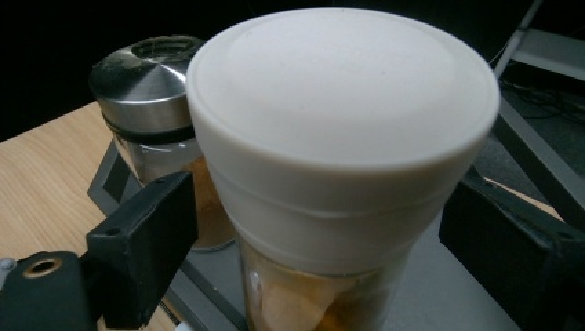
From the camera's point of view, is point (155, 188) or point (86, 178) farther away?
point (86, 178)
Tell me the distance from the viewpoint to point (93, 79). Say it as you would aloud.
twelve centimetres
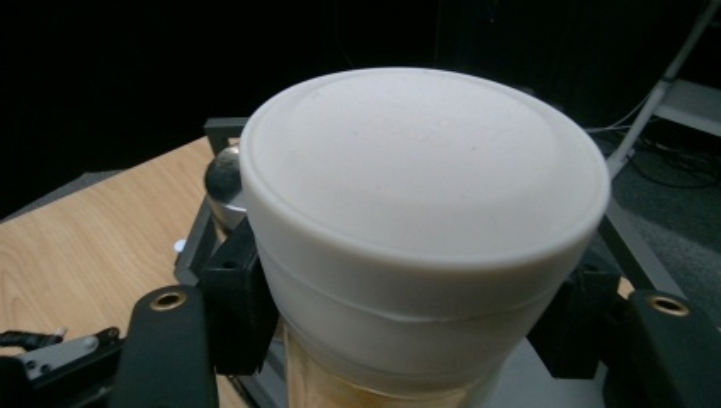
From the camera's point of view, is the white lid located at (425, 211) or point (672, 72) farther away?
point (672, 72)
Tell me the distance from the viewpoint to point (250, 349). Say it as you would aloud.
seven centimetres
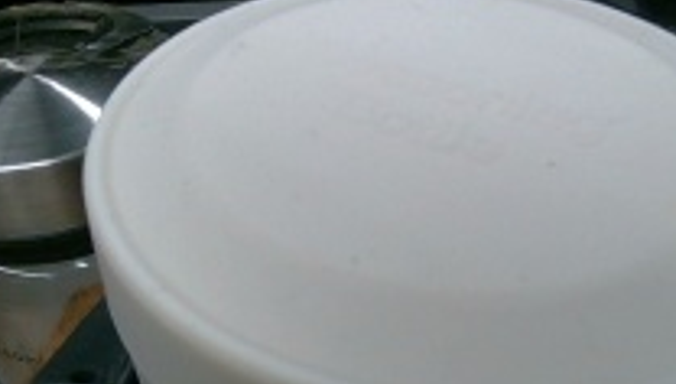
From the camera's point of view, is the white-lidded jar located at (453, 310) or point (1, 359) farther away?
point (1, 359)
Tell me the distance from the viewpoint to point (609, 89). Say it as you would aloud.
six centimetres
